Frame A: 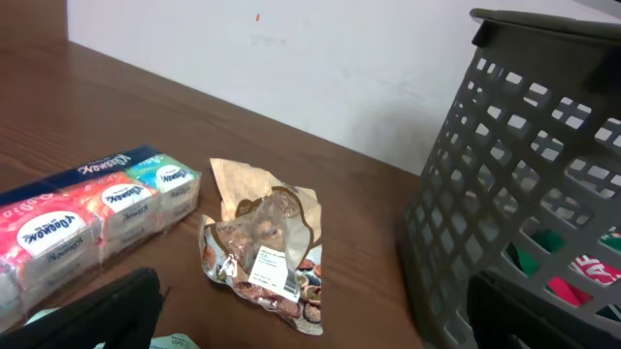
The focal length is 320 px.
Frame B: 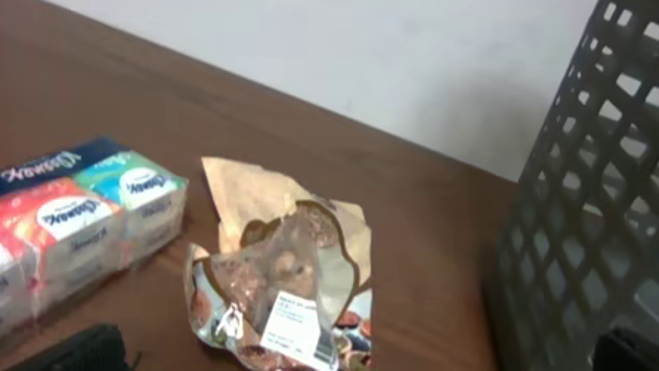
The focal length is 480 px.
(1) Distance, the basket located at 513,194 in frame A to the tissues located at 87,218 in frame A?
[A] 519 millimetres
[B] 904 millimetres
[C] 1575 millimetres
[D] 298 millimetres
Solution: [D] 298 millimetres
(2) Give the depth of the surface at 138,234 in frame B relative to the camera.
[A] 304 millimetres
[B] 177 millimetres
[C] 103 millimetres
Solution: [A] 304 millimetres
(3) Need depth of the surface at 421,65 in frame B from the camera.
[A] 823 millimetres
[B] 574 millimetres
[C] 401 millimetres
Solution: [B] 574 millimetres
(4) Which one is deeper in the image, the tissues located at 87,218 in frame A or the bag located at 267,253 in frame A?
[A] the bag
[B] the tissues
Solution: [A] the bag
